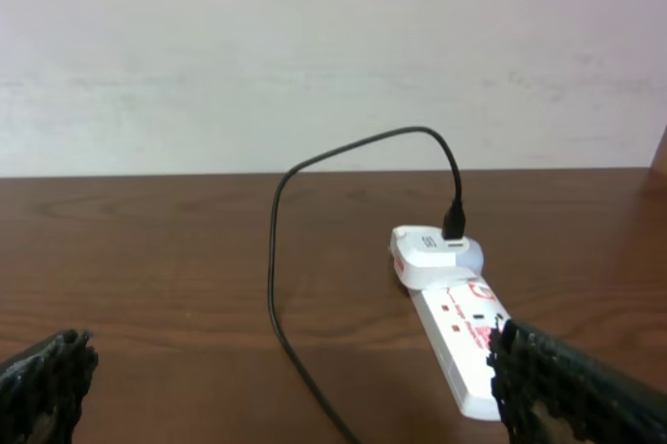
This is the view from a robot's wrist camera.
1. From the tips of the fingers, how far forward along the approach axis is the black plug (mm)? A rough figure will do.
241
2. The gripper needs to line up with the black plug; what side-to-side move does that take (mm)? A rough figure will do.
right 144
